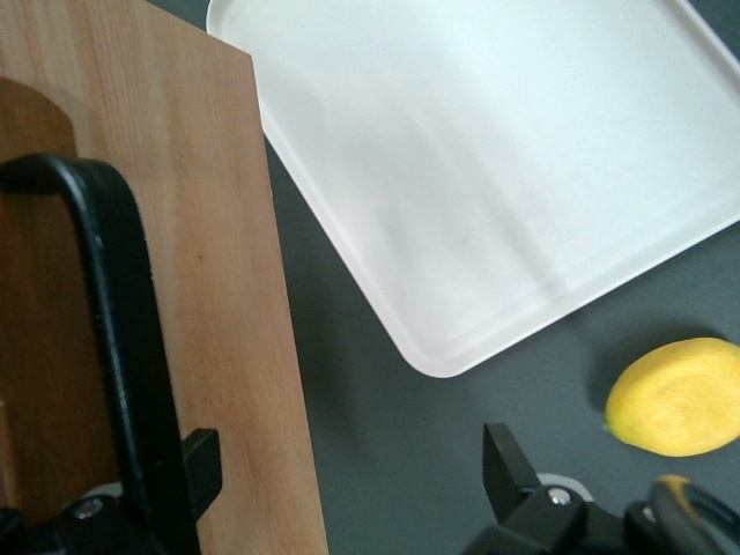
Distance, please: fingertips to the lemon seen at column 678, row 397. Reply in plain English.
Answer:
Distance from the claw tips to the lemon seen at column 678, row 397 is estimated at 201 millimeters.
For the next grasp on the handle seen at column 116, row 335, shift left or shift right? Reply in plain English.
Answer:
Relative to the end effector, the handle seen at column 116, row 335 falls on the left.
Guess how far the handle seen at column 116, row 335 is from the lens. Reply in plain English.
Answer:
Seen from the camera, the handle seen at column 116, row 335 lies at a depth of 96 millimeters.
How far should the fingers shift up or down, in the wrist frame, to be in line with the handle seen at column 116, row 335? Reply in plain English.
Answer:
Viewed through the wrist-mounted camera, the handle seen at column 116, row 335 is displaced vertically from the gripper's boresight by 48 millimeters up.
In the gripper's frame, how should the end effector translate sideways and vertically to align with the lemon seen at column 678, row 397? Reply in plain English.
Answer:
To center the lemon seen at column 678, row 397 on the tool axis, the gripper moves 178 millimeters right and 25 millimeters down.
